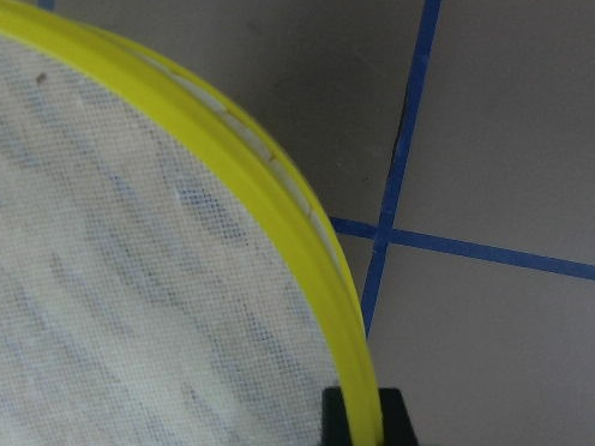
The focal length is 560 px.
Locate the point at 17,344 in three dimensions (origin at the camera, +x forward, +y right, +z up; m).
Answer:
(0.215, -0.106, -0.046)

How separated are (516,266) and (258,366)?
24.6cm

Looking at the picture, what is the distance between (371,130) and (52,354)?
0.23 meters

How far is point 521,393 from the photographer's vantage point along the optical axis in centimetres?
39.0

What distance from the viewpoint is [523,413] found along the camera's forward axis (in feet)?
1.29

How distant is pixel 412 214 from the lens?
36.9 cm

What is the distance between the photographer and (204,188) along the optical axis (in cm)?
17.6

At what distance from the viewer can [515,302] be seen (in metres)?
0.38

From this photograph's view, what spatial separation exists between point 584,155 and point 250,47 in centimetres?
22.7

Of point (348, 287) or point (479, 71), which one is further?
point (479, 71)

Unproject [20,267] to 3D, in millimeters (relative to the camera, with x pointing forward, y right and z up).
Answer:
(205, -100, -16)

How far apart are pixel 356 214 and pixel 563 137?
14.3 centimetres

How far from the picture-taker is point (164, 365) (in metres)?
0.20

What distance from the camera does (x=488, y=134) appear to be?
0.36 m

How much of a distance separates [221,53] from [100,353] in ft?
0.70

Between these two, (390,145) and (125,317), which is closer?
(125,317)

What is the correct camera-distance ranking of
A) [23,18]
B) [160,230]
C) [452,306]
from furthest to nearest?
[452,306] → [160,230] → [23,18]

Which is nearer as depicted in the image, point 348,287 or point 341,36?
point 348,287

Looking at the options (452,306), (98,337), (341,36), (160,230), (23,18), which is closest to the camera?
(23,18)

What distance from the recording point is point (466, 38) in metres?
0.35

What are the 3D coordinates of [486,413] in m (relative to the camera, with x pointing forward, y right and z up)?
(0.394, 0.135, -0.136)

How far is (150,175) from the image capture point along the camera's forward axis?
180mm
